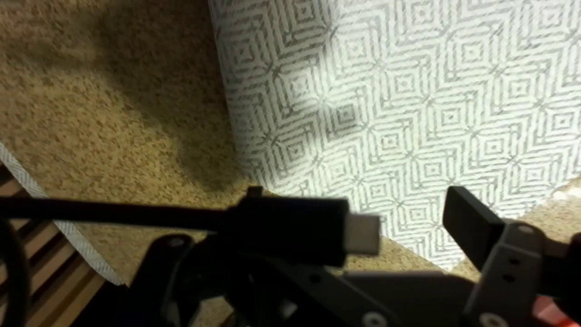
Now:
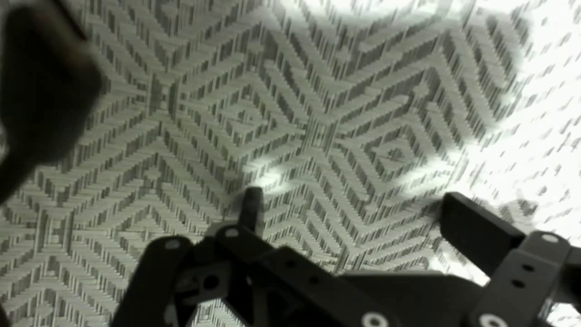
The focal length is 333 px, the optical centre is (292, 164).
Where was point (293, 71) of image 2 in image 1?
[399, 29]
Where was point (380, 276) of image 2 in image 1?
on the gripper
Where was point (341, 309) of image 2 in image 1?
on the gripper
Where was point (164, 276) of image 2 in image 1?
on the gripper
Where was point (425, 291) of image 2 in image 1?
on the gripper
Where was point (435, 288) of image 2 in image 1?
on the gripper
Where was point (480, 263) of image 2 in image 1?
on the gripper
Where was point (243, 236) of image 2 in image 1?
on the gripper
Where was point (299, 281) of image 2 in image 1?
on the gripper
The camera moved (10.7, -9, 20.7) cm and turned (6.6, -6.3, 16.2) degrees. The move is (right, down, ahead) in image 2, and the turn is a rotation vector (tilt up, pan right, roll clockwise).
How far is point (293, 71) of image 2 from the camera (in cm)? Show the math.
In image 1: (399, 29)
Lens distortion: small
Corrected for the turn = (399, 29) rotated by (-6.6, 6.3, -16.2) degrees = (398, 39)
Disparity in x = 398 - 293 = 105 px
Pixels from centre = 398 - 292 = 106 px
Depth = (focal length * move right - pixels from centre * move ahead) / disparity = (333 * 10.7 - 106 * 20.7) / 105 = (3563.1 - 2194.2) / 105 = 1368.9 / 105 = 13.0 cm
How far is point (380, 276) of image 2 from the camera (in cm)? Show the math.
In image 1: it moves with the camera, so can't triangulate
Estimated depth ~ 9.6 cm
